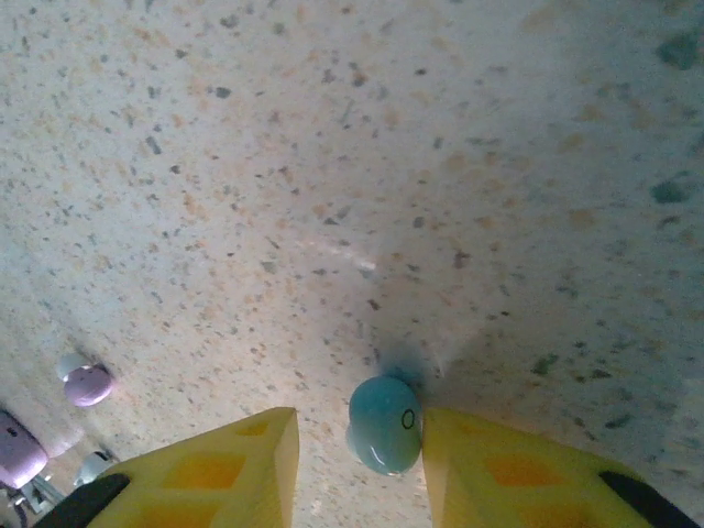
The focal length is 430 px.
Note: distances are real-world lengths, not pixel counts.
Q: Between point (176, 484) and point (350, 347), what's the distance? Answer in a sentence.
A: I'd say 4.7 centimeters.
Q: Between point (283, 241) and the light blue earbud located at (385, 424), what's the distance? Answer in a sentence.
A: I'd say 4.5 centimeters.
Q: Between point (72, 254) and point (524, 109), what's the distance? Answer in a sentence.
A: I'd say 15.3 centimeters.
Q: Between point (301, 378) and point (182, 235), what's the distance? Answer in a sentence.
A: I'd say 5.0 centimeters.
